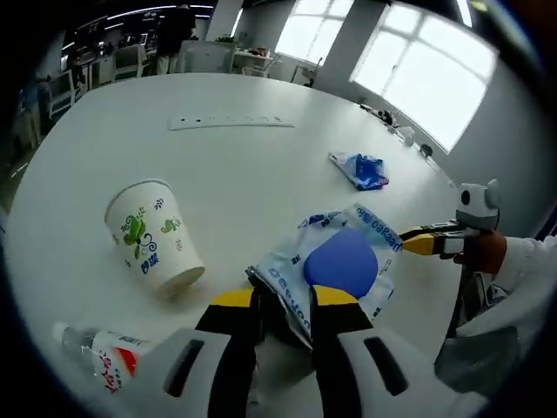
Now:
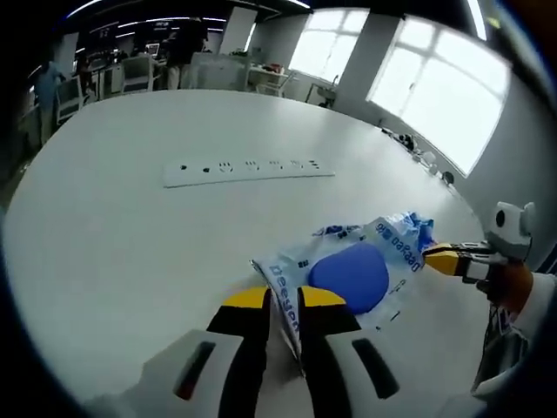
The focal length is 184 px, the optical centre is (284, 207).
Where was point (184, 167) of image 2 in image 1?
[183, 120]
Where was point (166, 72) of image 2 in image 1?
[155, 60]
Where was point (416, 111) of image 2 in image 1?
[398, 91]
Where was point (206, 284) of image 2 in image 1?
[194, 171]
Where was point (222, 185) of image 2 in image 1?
[208, 128]
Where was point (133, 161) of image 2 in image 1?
[145, 119]
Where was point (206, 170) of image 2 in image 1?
[198, 121]
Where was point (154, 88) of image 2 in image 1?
[143, 75]
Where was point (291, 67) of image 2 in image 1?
[276, 50]
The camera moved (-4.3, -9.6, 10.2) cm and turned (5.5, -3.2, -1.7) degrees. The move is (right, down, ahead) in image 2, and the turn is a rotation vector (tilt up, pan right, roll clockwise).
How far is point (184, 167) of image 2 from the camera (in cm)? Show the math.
In image 1: (183, 120)
Lens distortion: too large to triangulate
Depth ≈ 22.6 cm
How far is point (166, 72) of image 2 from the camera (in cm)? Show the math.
In image 1: (155, 60)
Lens distortion: too large to triangulate
Depth ≈ 155.5 cm
